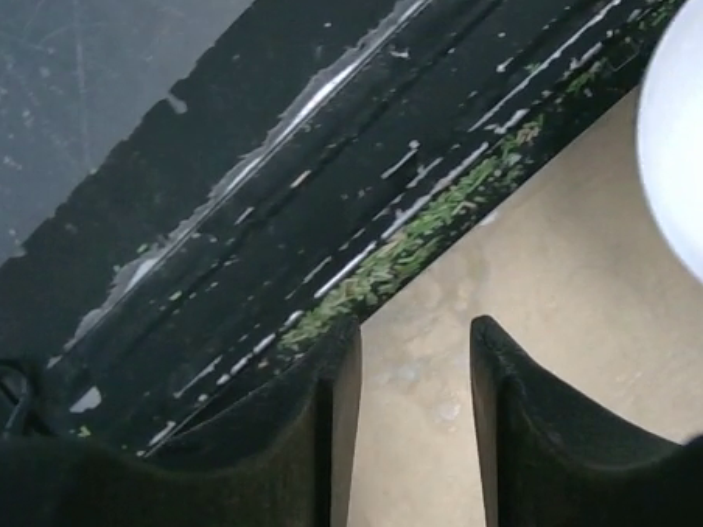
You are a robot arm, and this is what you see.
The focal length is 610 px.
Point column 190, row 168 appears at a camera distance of 275mm.
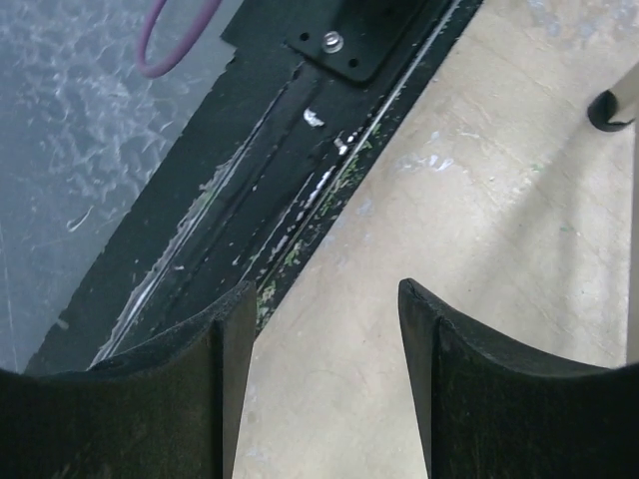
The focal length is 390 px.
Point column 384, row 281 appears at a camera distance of 241mm.
